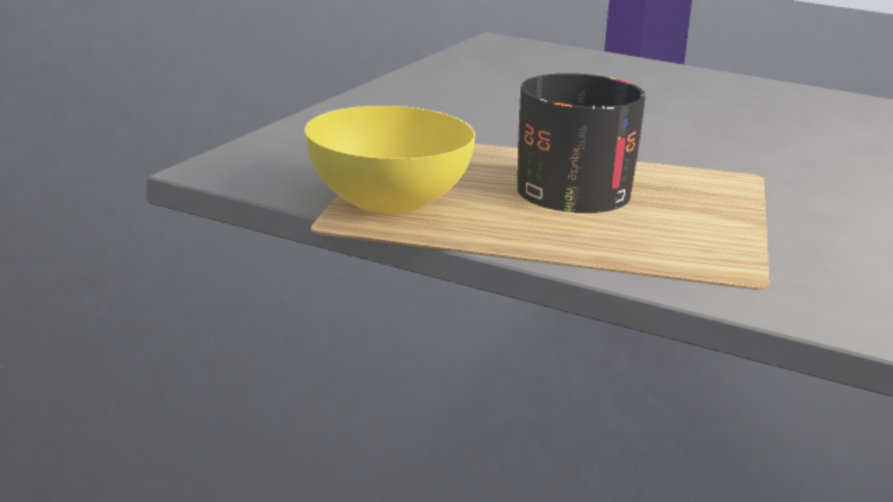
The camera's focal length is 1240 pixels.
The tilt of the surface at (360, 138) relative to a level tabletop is 65 degrees.
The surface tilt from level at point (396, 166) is 87 degrees.
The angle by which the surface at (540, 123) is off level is 89 degrees.
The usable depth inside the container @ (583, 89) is 3.8 in.
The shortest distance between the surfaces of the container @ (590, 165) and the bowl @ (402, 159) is 1.8 in.
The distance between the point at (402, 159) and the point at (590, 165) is 6.9 in.
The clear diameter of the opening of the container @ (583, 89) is 4.1 in.
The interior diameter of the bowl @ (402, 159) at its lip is 5.8 in.
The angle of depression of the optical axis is 23 degrees.
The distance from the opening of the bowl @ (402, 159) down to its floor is 2.5 in.
